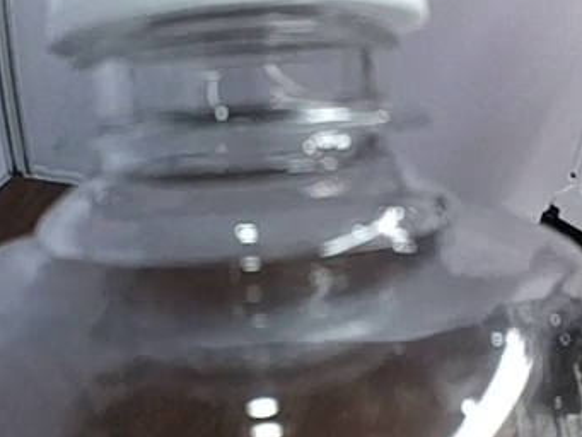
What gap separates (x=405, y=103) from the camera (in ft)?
2.28

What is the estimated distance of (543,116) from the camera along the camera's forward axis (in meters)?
0.67

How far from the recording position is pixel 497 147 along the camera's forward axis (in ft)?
2.32

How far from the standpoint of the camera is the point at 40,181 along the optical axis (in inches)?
31.20

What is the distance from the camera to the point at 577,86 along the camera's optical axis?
2.118ft

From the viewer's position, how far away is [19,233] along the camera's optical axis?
0.68 m

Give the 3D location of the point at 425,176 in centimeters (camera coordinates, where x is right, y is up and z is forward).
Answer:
(17.8, 5.6, 74.4)

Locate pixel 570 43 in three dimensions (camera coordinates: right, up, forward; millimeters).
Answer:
(339, 213, 619)

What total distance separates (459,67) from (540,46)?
0.10m

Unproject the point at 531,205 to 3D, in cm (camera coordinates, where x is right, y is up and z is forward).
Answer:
(33.1, 1.9, 74.3)

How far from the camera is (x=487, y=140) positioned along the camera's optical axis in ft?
2.32

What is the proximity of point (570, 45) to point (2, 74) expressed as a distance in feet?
2.56

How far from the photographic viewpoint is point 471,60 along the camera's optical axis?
0.65 m

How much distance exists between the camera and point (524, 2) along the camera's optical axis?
60.5 centimetres
